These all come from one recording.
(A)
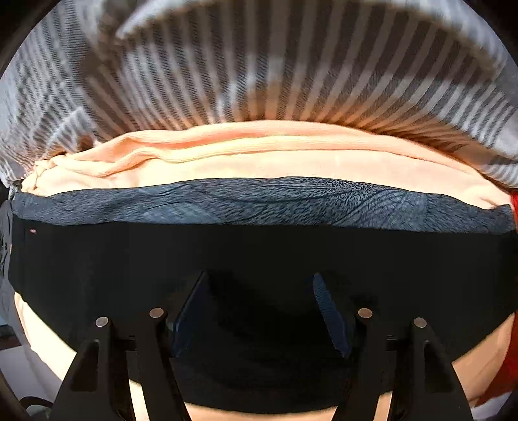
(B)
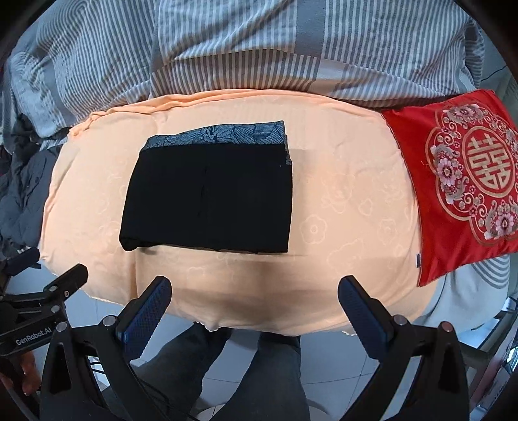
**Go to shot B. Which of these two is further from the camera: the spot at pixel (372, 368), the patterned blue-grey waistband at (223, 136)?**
The spot at pixel (372, 368).

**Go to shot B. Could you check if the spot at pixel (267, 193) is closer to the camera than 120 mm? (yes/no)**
No.

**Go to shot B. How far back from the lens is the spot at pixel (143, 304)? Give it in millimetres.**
Around 77 mm.

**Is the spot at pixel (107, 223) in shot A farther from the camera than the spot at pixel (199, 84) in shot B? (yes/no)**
No.

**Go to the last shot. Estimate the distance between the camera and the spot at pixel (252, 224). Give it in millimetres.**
Around 277 mm.

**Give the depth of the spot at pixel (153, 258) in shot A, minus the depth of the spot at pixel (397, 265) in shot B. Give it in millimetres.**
-164 mm.

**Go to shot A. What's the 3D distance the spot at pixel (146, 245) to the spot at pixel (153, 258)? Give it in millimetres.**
Around 13 mm.

